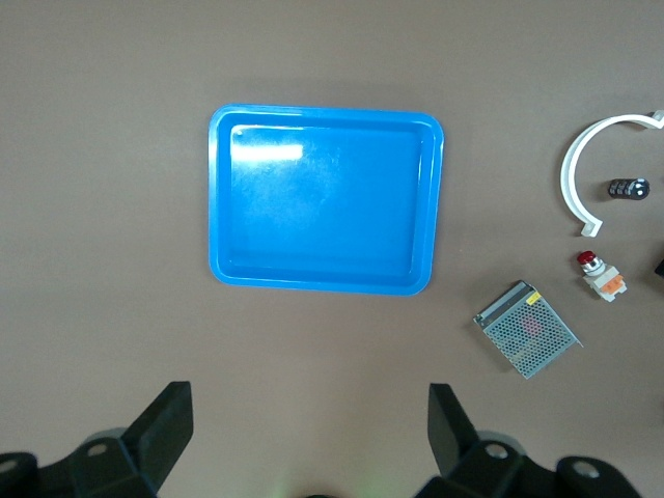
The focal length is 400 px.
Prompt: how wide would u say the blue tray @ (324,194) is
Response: 33.2 centimetres.

